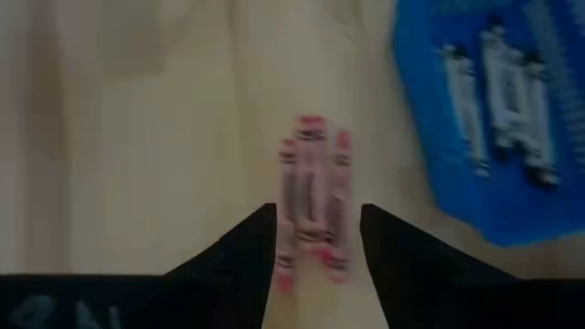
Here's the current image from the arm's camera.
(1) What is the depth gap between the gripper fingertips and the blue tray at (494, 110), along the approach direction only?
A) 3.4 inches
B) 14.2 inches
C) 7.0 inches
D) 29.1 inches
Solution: A
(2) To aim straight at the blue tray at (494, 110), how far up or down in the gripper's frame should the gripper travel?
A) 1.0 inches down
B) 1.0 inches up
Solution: B
